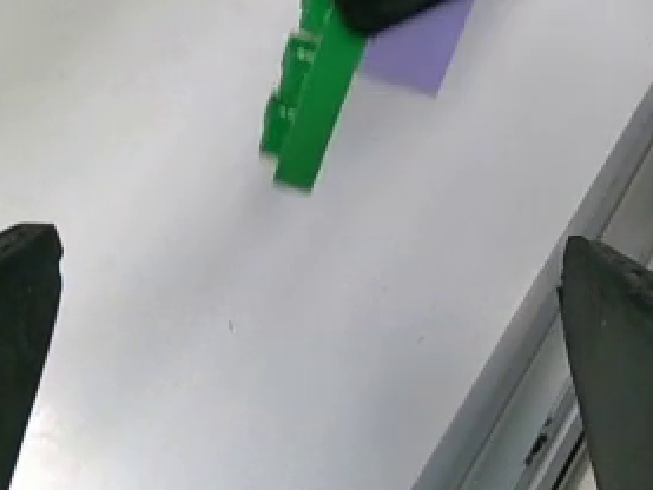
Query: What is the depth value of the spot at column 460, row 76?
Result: Approx. 461 millimetres
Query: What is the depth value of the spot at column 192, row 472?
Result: Approx. 409 millimetres
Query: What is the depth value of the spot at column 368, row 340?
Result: Approx. 434 millimetres
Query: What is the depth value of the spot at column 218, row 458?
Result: Approx. 413 millimetres
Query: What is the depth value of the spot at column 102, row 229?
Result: Approx. 412 millimetres
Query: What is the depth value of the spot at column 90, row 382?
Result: Approx. 404 millimetres
